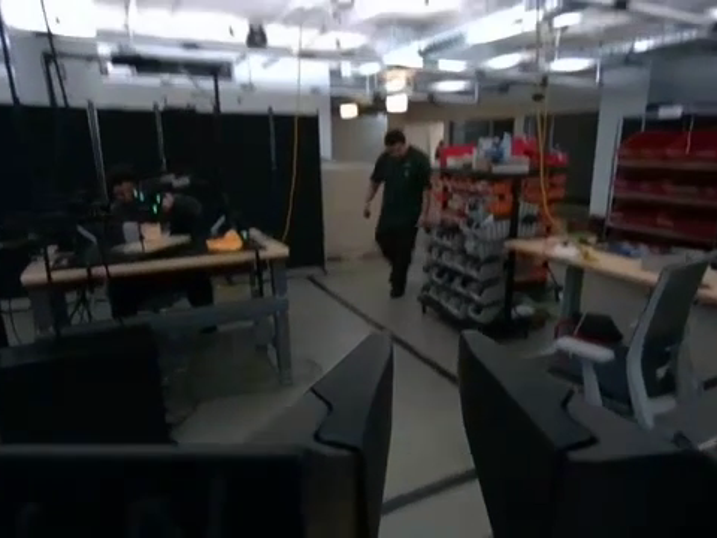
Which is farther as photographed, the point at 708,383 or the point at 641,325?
the point at 708,383

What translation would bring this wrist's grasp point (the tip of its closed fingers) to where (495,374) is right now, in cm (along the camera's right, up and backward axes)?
(0.5, 0.2, 2.9)

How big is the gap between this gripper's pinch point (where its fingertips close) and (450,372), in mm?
2888

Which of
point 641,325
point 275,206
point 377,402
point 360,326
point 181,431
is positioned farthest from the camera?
point 275,206

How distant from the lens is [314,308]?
4.098 m

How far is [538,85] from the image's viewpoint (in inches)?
192.00

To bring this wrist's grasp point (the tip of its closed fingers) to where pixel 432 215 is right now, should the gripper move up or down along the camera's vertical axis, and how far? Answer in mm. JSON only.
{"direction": "up", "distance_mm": 441}

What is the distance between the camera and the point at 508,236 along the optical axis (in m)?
3.143

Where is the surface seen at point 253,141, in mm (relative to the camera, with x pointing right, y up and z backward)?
(-939, 1147, -4418)

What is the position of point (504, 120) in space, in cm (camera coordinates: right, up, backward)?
(154.2, 157.1, -501.9)

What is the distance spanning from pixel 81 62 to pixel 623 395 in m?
4.793

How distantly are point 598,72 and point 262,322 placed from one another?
4306 mm

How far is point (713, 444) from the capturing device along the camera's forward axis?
0.835 meters

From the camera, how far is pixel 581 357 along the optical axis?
1.837m

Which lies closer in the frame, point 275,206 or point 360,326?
point 360,326

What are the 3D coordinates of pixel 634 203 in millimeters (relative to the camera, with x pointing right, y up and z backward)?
(2475, 585, -4170)

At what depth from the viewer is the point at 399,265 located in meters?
4.062

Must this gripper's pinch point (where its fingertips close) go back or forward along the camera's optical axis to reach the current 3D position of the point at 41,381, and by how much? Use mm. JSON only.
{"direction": "forward", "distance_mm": 1886}

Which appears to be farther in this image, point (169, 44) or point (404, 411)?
point (169, 44)

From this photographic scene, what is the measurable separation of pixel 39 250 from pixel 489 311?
8.611 ft

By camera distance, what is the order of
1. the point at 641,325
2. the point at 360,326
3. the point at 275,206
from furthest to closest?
the point at 275,206 > the point at 360,326 > the point at 641,325

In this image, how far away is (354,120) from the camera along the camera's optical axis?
5.445 m

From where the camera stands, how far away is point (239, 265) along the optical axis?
282.9cm

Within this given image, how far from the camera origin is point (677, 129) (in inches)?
156.34

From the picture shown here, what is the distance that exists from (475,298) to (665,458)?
3.285m

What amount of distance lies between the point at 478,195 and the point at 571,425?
10.895 feet

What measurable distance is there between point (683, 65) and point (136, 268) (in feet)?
17.034
